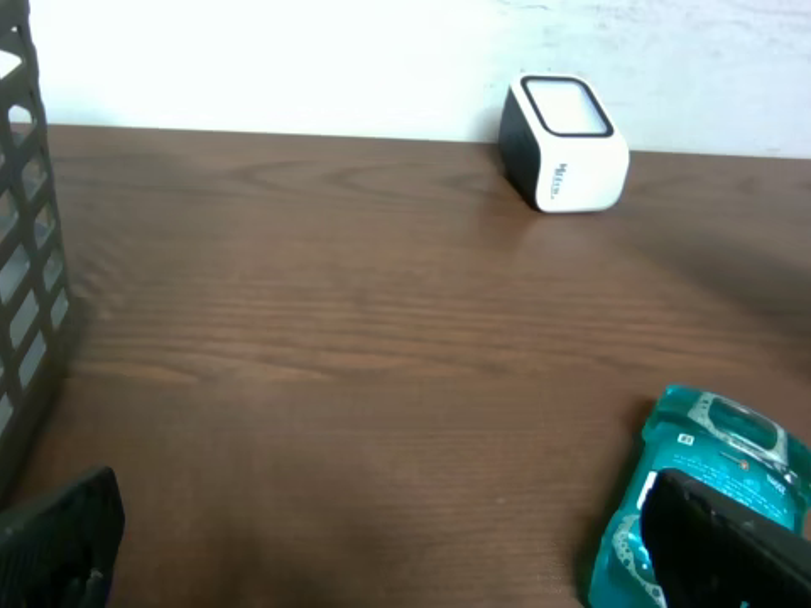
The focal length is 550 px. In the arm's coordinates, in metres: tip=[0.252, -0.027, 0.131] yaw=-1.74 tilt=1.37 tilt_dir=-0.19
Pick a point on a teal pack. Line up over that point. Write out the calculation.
Teal pack: pixel (710, 439)
Spot straight below the gripper: below the picture
Offset right in the picture ≈ 0.165 m
Offset up in the picture ≈ 0.106 m
Picture right, in the arm's axes = (cos(yaw), sin(yaw)) = (cos(-1.74), sin(-1.74)) = (-0.168, -0.986)
Picture up, in the arm's axes = (-sin(yaw), cos(yaw)) = (0.986, -0.168)
Move = offset right × picture right + offset up × picture up = 0.165 × (-0.168, -0.986) + 0.106 × (0.986, -0.168) = (0.077, -0.180) m
Goal = tip + move = (0.252, -0.027) + (0.077, -0.180) = (0.329, -0.207) m
Distance to move = √(0.077² + (-0.180)²) = 0.196 m
Lined up before the move (within 0.02 m)? 0.196 ≥ 0.02, so no
